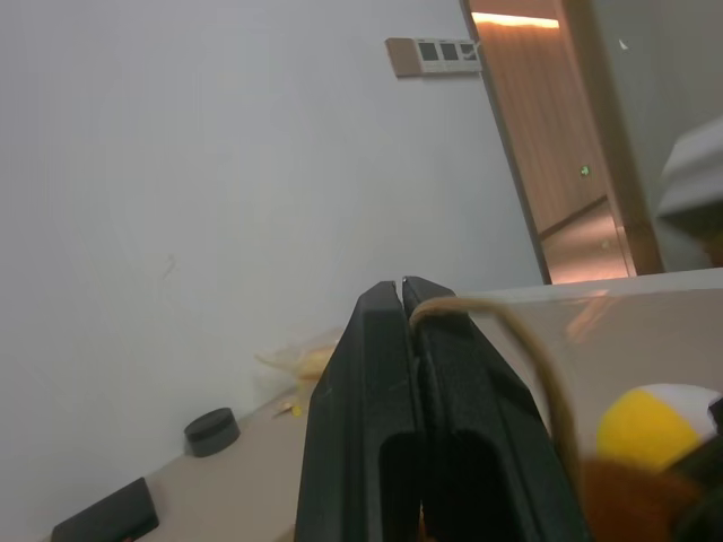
Of the spot at 325,244 and the spot at 442,472, the more remote from the camera is the spot at 325,244.
The spot at 665,445 lies at roughly 10.2 inches from the camera.
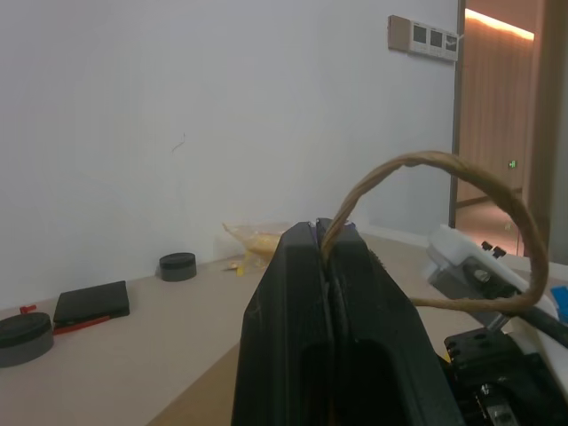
Of the spot at 264,244 and the spot at 481,390, the more remote from the camera is the spot at 264,244.
The spot at 294,47 lies at roughly 31.8 inches from the camera.
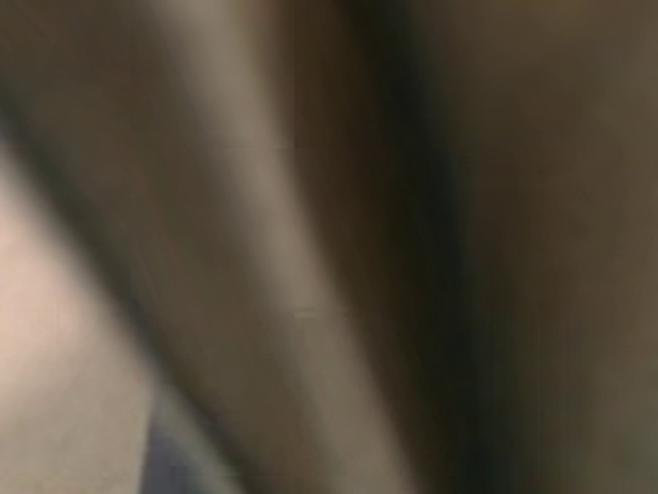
The spot at 226,257 lies at roughly 2.7 inches from the camera.
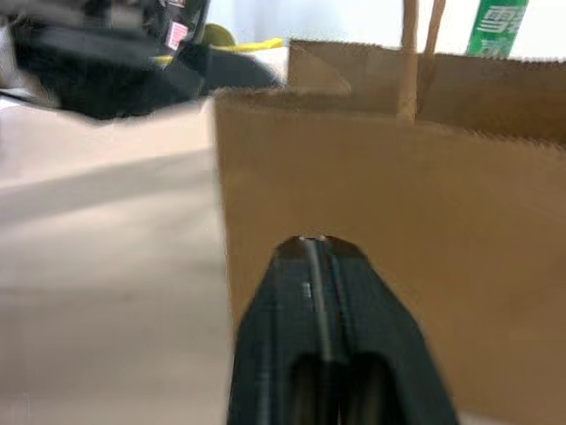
The spot at 340,44 lies at roughly 6.2 inches from the camera.
